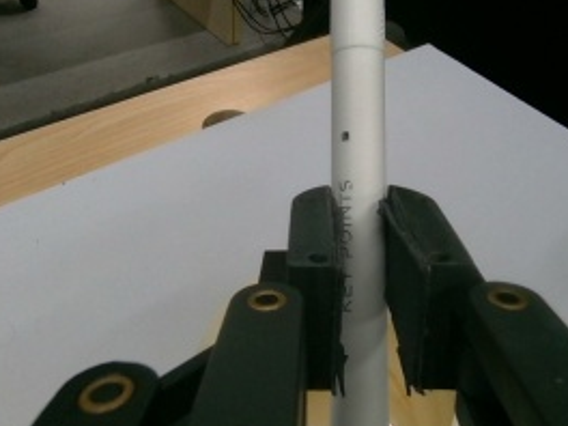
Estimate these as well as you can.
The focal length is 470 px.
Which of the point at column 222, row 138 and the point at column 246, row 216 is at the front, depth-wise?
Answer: the point at column 246, row 216
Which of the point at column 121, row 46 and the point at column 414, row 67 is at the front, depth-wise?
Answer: the point at column 414, row 67
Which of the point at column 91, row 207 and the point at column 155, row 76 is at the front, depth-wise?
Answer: the point at column 91, row 207
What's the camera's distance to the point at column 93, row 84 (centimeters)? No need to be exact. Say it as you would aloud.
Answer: one hundred forty-one centimetres
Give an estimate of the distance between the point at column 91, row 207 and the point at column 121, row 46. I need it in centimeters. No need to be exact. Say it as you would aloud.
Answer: one hundred forty-one centimetres
